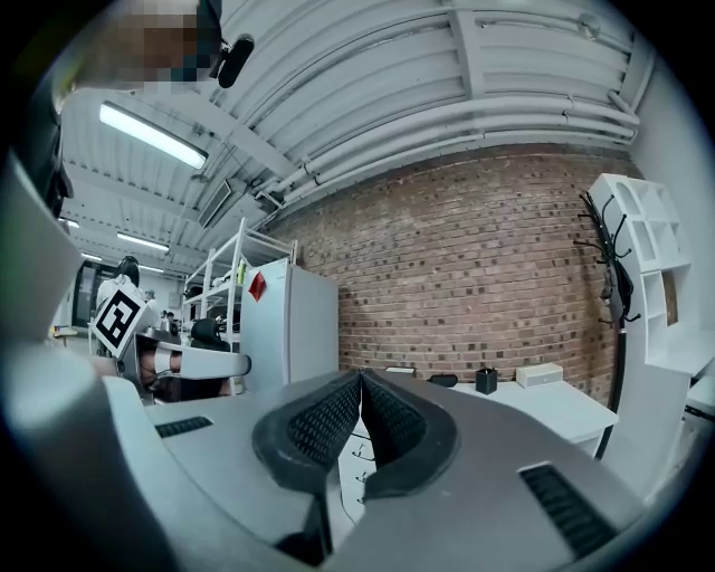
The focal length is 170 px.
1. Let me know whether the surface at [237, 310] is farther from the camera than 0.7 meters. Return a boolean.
True
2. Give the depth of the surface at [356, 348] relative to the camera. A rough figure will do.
Its depth is about 1.3 meters.
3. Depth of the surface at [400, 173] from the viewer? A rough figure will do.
I'd estimate 1.4 meters.
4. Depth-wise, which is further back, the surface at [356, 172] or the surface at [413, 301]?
The surface at [356, 172] is farther.
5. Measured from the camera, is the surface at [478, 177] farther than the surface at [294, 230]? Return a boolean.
False
